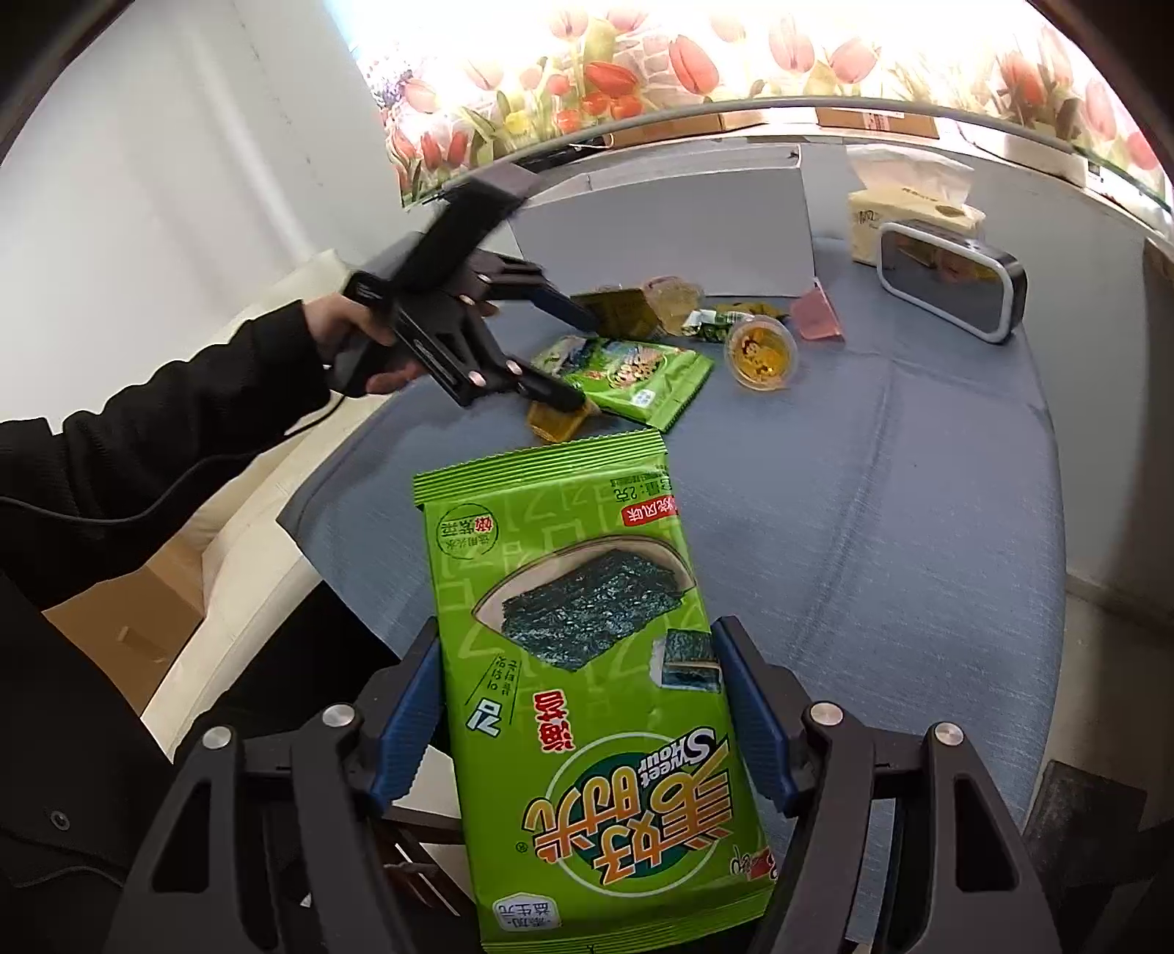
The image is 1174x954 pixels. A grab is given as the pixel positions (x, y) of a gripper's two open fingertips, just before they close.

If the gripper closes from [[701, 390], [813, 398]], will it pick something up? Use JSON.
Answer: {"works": false, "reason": "misses"}

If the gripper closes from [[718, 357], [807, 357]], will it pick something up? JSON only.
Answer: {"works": true}

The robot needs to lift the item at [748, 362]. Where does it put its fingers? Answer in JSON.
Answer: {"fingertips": [[712, 360], [815, 365]]}

